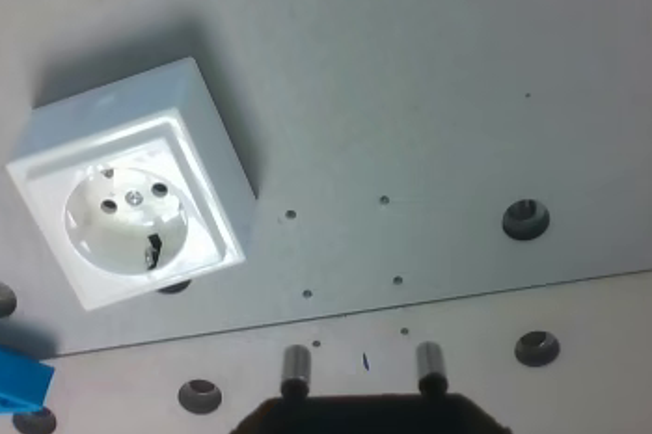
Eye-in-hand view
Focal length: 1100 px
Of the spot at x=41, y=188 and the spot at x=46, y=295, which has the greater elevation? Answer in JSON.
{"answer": "spot at x=41, y=188"}
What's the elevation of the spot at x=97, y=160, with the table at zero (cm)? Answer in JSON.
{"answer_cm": 5.0}
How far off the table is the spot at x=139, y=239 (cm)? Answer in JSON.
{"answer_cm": 3.6}
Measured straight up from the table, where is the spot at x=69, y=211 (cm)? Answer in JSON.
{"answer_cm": 4.9}
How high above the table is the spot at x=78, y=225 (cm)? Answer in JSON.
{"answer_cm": 4.5}
